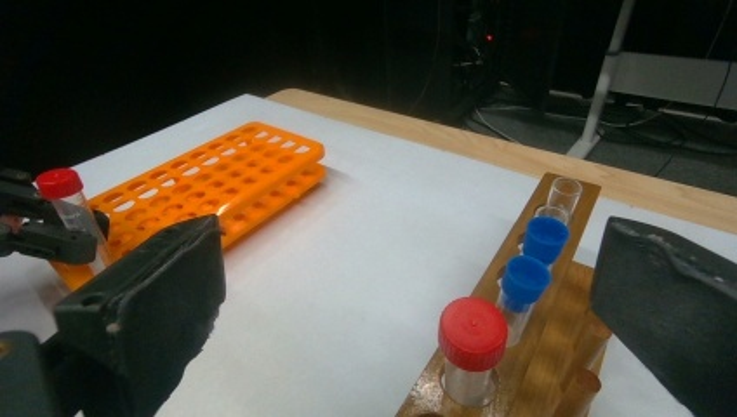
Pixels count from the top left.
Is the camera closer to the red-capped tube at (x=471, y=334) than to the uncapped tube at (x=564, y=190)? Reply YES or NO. YES.
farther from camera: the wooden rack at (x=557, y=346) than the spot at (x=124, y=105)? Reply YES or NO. NO.
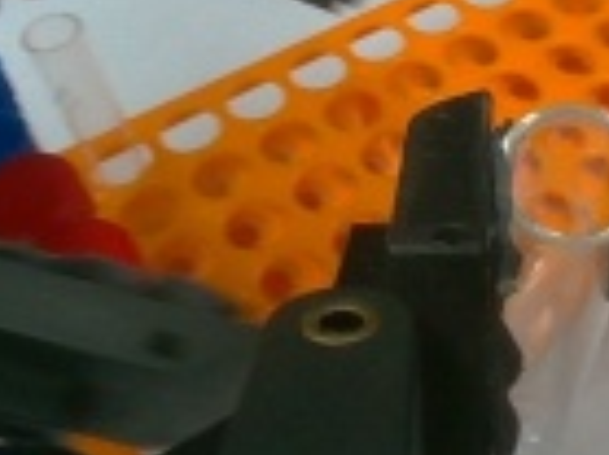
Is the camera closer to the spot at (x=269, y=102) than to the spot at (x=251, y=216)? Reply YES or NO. NO.
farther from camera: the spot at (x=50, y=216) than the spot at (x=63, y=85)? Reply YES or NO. NO.
